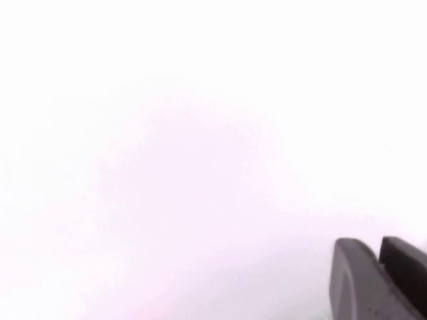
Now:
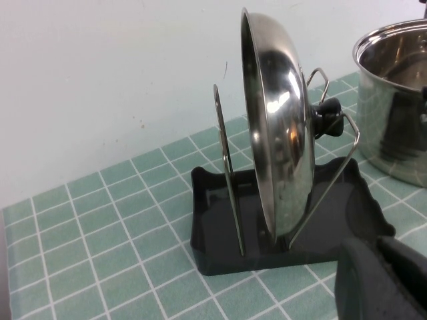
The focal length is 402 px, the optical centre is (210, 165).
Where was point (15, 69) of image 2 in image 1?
out of view
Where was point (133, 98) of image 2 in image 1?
out of view
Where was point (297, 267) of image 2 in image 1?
out of view
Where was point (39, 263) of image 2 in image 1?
out of view
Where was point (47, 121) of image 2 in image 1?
out of view
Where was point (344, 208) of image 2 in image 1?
out of view
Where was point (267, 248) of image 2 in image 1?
out of view
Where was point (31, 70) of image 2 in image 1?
out of view
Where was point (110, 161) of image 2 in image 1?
out of view
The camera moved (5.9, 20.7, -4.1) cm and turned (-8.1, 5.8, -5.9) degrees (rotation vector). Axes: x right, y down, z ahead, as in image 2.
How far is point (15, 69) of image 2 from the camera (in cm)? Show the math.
In image 1: out of view, so can't triangulate
Estimated depth: about 45.2 cm
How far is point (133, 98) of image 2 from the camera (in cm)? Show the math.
In image 1: out of view, so can't triangulate
Estimated depth: about 53.9 cm
